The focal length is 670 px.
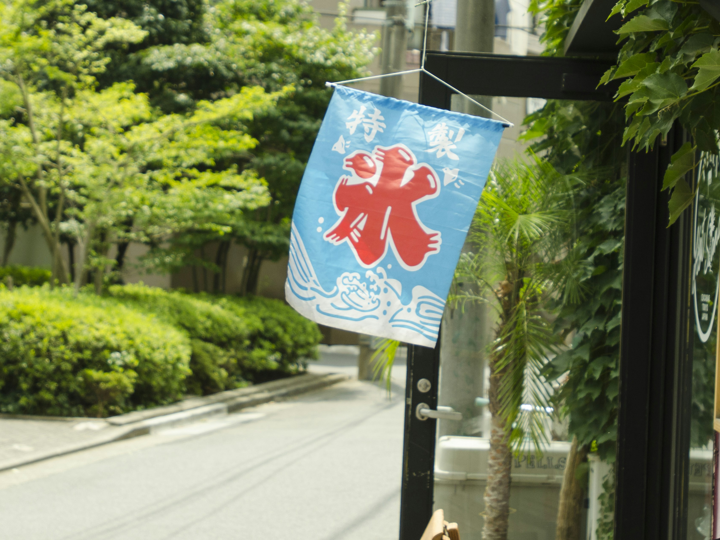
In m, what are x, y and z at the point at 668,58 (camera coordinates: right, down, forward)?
(0.86, -0.59, 1.85)

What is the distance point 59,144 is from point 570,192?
8190 millimetres

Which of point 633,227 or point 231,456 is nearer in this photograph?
point 633,227

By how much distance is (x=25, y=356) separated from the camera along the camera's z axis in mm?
7814

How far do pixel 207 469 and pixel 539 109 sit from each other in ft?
15.9

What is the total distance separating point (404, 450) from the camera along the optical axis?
327 cm

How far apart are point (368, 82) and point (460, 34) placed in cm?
1231

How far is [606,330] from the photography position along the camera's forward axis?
10.9 feet

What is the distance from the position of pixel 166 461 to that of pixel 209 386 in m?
3.70

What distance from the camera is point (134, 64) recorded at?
13805 mm

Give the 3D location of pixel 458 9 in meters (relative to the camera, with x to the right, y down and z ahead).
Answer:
(0.59, -1.55, 3.98)

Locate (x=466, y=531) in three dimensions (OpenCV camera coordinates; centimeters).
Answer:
(54, 134, 342)

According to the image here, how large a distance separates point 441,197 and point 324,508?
367 centimetres

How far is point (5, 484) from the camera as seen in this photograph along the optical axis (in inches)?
233

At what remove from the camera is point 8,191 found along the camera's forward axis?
1480 cm

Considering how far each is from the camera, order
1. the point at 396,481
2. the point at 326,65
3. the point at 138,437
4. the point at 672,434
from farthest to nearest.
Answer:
the point at 326,65, the point at 138,437, the point at 396,481, the point at 672,434

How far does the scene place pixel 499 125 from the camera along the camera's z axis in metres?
2.86

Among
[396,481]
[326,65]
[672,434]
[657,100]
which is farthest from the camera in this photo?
[326,65]

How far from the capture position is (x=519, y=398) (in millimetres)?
3310

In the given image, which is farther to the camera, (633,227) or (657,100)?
(633,227)

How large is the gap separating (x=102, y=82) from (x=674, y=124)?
13248 millimetres

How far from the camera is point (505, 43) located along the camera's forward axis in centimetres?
642

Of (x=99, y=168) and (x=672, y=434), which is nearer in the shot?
(x=672, y=434)
